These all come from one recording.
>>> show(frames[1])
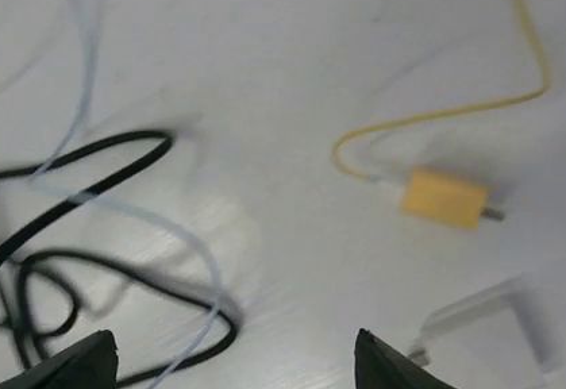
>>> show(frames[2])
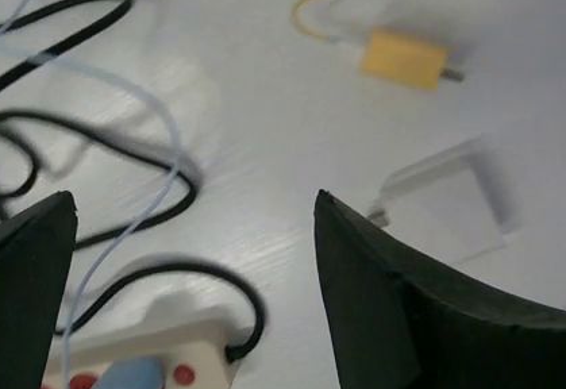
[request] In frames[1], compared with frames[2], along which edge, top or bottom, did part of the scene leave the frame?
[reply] bottom
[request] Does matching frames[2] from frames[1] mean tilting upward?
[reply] no
